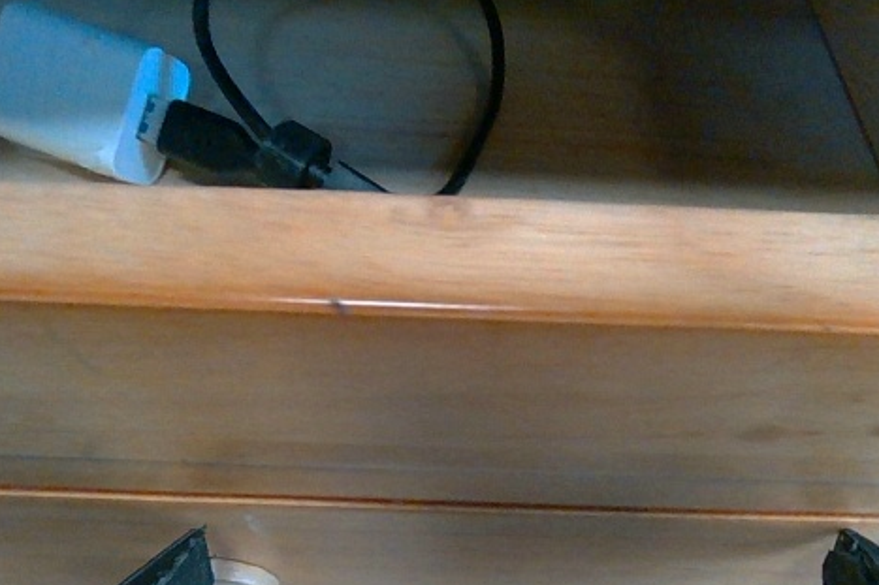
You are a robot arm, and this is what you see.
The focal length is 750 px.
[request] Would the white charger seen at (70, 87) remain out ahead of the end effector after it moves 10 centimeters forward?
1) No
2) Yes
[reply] 2
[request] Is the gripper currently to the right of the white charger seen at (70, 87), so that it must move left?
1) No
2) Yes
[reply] 2
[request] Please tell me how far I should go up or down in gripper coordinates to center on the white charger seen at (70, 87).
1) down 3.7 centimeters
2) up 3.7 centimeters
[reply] 2
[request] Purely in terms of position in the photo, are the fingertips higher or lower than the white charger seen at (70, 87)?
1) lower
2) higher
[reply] 1
